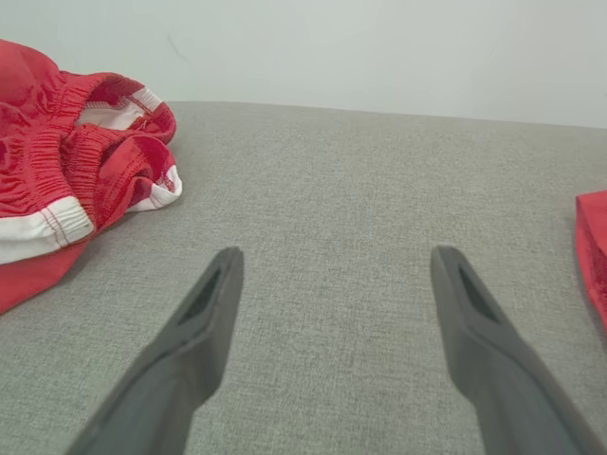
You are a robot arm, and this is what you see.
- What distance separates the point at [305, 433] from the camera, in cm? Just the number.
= 18.6
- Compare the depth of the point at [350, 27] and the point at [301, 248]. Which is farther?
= point at [350, 27]
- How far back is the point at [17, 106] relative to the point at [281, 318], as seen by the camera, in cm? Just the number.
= 6.1
